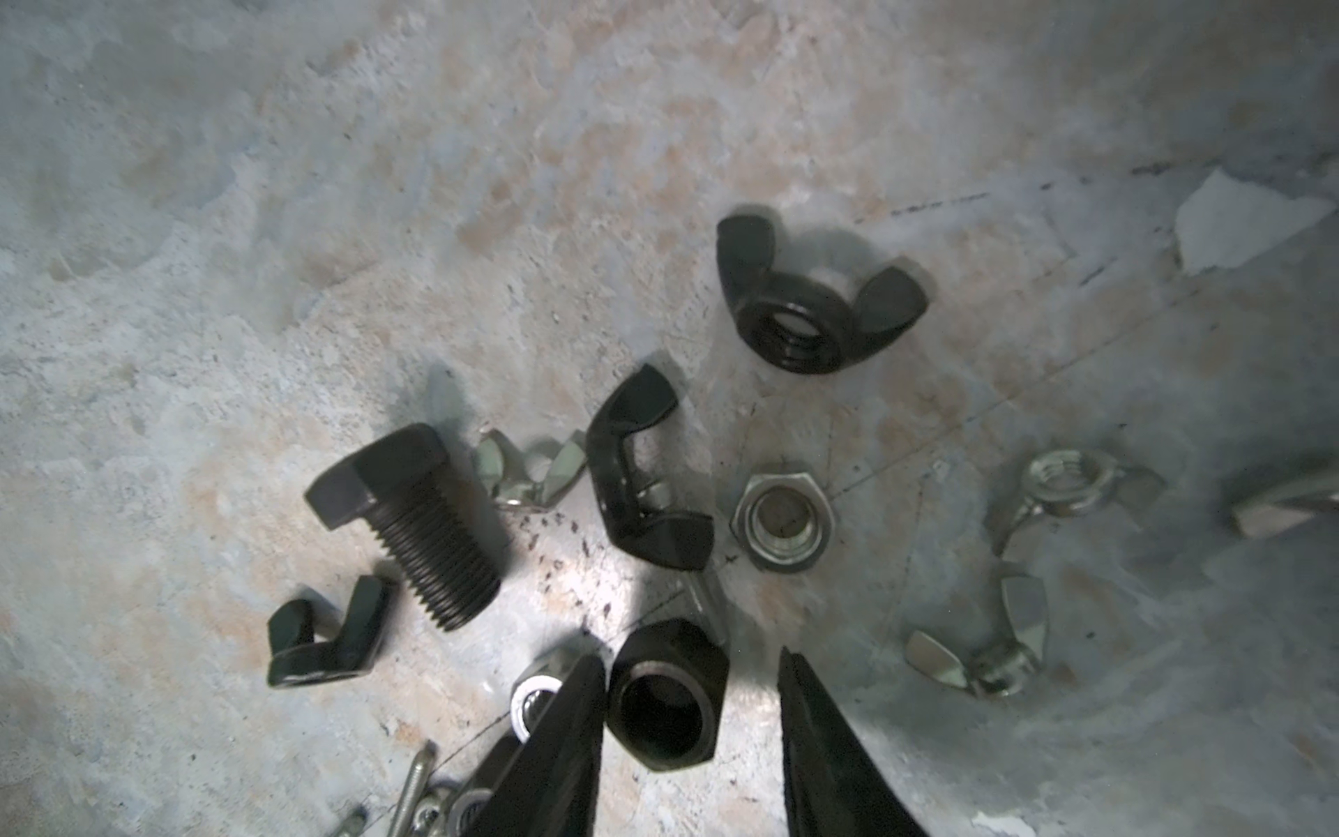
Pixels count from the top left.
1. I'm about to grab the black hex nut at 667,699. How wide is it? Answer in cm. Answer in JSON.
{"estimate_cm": 2.2}
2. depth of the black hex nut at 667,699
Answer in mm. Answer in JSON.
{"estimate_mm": 100}
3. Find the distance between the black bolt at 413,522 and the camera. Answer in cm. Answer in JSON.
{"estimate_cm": 9.9}
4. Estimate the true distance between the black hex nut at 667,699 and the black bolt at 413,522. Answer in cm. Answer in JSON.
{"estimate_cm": 6.4}
